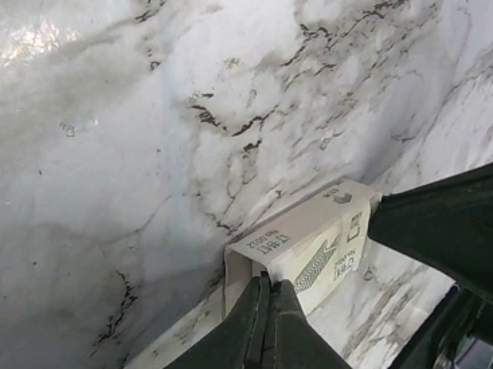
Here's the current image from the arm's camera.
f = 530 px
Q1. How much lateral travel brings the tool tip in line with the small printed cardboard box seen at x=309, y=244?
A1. right 1.1cm

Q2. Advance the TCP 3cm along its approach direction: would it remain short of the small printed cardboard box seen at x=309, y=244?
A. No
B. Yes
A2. A

